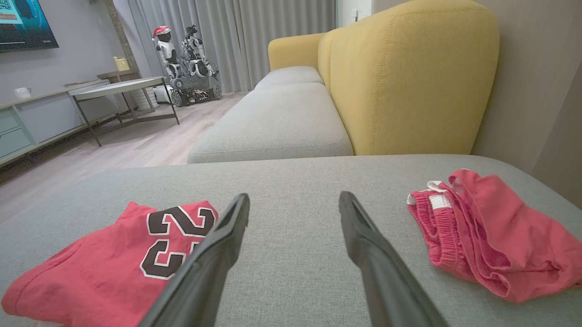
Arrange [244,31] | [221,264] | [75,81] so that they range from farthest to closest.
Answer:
[244,31] > [75,81] > [221,264]

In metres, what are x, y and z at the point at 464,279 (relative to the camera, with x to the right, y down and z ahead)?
(0.183, 0.103, 0.230)

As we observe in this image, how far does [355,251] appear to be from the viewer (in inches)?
3.33

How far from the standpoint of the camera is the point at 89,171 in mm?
1518

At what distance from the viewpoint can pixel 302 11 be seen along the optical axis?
3128 millimetres

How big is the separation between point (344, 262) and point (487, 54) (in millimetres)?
582

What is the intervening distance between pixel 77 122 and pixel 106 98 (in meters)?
0.490

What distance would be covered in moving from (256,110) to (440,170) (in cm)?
76.3

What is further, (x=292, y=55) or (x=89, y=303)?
(x=292, y=55)

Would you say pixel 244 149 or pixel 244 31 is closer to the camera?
pixel 244 149

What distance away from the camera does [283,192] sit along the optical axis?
392 millimetres

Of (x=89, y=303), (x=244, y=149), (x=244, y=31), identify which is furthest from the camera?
(x=244, y=31)

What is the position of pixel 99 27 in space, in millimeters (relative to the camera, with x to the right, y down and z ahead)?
(-2252, -1817, 2498)

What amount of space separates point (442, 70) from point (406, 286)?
0.614m

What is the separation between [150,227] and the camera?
0.262 metres

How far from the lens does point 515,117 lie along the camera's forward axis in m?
0.491

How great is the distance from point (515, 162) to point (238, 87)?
12.484ft

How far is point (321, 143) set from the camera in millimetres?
696

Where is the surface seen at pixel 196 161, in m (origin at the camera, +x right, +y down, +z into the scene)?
(-0.313, -0.065, 0.735)

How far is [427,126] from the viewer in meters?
0.576

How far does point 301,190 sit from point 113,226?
0.904ft

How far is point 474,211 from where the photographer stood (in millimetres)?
239

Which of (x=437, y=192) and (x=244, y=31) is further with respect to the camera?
(x=244, y=31)
